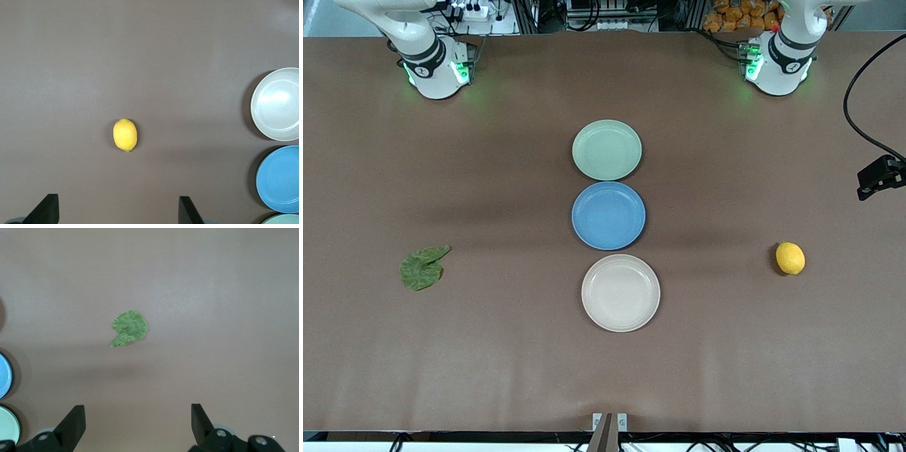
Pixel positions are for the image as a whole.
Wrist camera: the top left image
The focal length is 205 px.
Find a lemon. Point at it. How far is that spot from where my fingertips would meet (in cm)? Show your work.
Where the fingertips would meet: at (118, 205), depth ≈ 16.4 cm
Lemon: at (125, 135), depth ≈ 52.2 cm
Ahead = object depth - fingertip depth = 52.2 - 16.4 = 35.8 cm
Right of the fingertips ≈ -0.5 cm
Down from the fingertips ≈ -4.6 cm
Straight-line distance = √(ahead² + right² + down²) = √(35.8² + (-0.5)² + (-4.6)²) = 36.1 cm
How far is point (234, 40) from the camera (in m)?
0.553
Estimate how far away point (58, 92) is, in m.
0.568
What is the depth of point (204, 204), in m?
0.603
